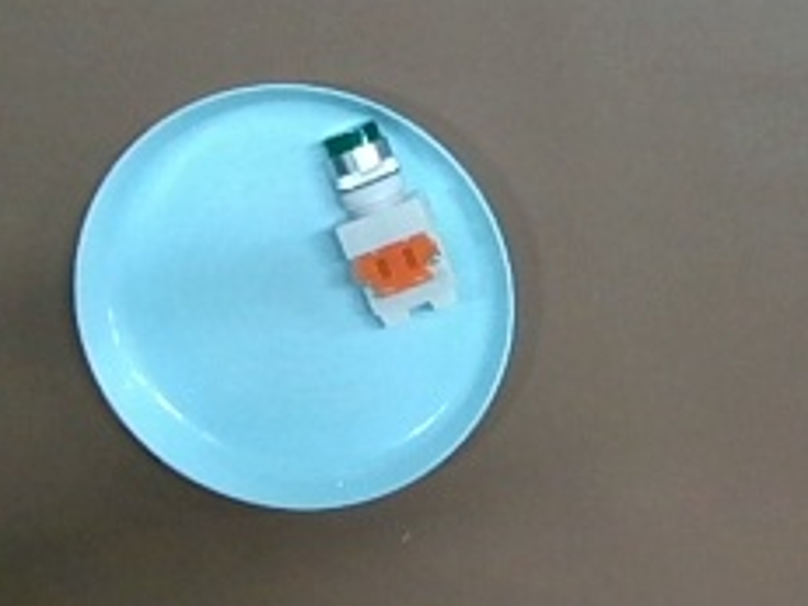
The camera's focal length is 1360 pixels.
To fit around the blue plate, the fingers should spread 0.18 meters.
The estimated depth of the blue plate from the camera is 0.58 meters.
